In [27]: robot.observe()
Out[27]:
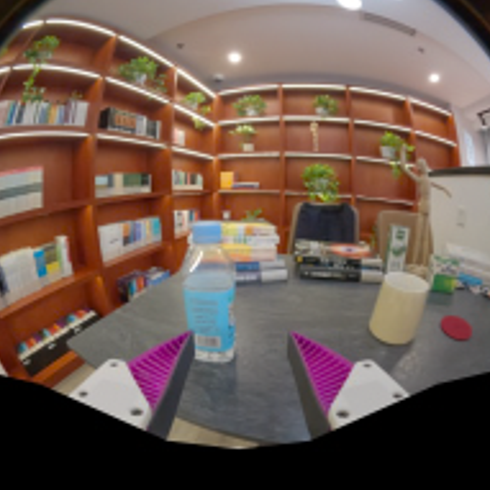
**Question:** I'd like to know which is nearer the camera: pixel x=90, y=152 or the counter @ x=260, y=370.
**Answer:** the counter @ x=260, y=370

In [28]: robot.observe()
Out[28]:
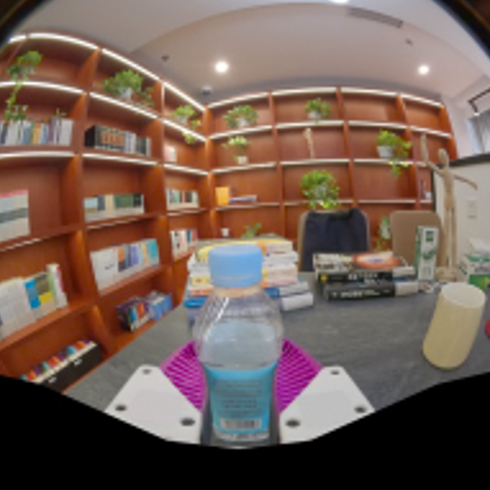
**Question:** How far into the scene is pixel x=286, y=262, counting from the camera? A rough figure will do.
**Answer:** about 42 cm

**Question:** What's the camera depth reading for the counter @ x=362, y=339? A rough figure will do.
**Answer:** about 25 cm

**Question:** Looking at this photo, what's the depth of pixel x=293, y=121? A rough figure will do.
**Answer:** about 206 cm

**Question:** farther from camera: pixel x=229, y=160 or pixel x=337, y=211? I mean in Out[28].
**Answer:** pixel x=229, y=160

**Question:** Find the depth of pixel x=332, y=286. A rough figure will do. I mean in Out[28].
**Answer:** about 40 cm

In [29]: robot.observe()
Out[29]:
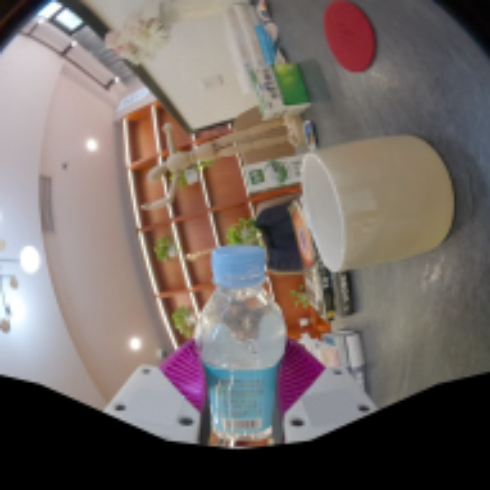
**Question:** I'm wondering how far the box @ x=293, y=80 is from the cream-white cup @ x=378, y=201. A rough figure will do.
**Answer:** about 29 cm

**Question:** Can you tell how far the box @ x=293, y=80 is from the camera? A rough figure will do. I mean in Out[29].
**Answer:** about 28 cm

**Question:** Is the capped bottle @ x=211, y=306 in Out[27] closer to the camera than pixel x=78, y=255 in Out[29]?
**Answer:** yes

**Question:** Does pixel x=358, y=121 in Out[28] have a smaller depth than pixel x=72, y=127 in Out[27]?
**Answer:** no

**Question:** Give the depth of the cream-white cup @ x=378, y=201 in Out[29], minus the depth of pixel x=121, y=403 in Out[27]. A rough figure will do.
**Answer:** 4 cm

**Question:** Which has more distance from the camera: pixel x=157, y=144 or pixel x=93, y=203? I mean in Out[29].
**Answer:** pixel x=157, y=144

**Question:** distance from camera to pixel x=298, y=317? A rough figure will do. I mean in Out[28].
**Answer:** about 35 cm

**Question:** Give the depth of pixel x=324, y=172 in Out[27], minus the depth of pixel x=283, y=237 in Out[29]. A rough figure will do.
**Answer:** 110 cm

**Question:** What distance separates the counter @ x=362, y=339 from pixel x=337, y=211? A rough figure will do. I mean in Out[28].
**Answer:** about 84 cm

